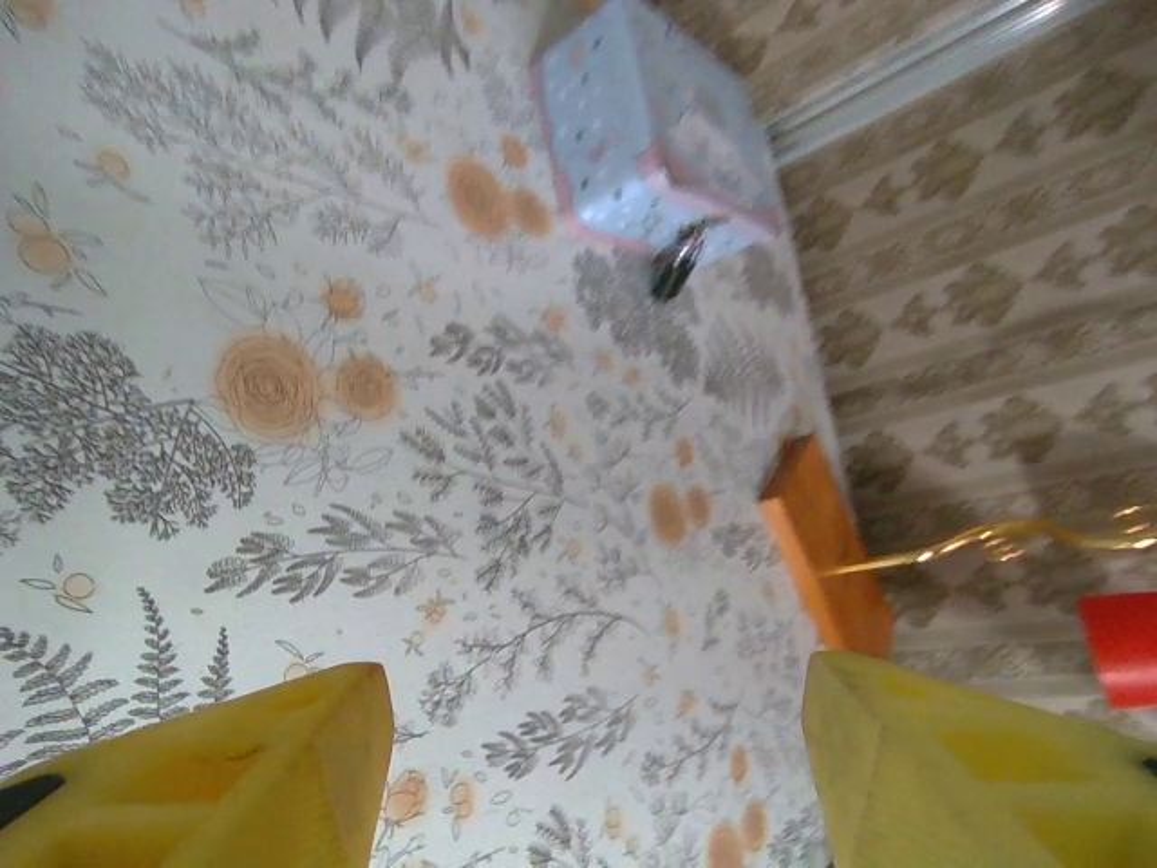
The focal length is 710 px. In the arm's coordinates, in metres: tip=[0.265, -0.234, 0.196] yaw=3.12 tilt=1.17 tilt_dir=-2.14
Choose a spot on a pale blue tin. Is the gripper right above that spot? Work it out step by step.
Pale blue tin: pixel (660, 136)
Where the gripper would land: (107, 737)
Error right in the picture ≈ 0.175 m
Error up in the picture ≈ 0.322 m
Picture right, in the arm's axes = (cos(yaw), sin(yaw)) = (cos(3.12), sin(3.12)) = (-1.000, 0.022)
Picture up, in the arm's axes = (-sin(yaw), cos(yaw)) = (-0.022, -1.000)
Move = error right × picture right + error up × picture up = 0.175 × (-1.000, 0.022) + 0.322 × (-0.022, -1.000) = (-0.182, -0.318) m
Goal = tip + move = (0.265, -0.234) + (-0.182, -0.318) = (0.083, -0.552) m
Distance to move = √((-0.182)² + (-0.318)²) = 0.366 m
Lined up (within 0.02 m)? 0.366 ≥ 0.02, so no
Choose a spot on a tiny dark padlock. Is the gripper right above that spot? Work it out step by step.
Tiny dark padlock: pixel (678, 259)
Where the gripper would land: (107, 737)
Error right in the picture ≈ 0.263 m
Error up in the picture ≈ 0.313 m
Picture right, in the arm's axes = (cos(yaw), sin(yaw)) = (cos(3.12), sin(3.12)) = (-1.000, 0.022)
Picture up, in the arm's axes = (-sin(yaw), cos(yaw)) = (-0.022, -1.000)
Move = error right × picture right + error up × picture up = 0.263 × (-1.000, 0.022) + 0.313 × (-0.022, -1.000) = (-0.270, -0.307) m
Goal = tip + move = (0.265, -0.234) + (-0.270, -0.307) = (-0.005, -0.541) m
Distance to move = √((-0.270)² + (-0.307)²) = 0.409 m
Lined up (within 0.02 m)? 0.409 ≥ 0.02, so no
